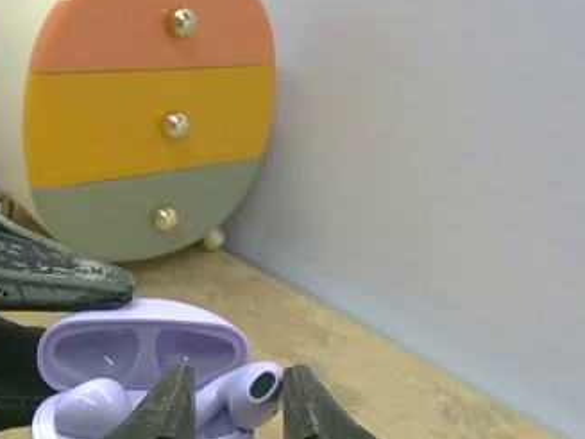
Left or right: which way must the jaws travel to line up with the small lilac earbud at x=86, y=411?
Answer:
left
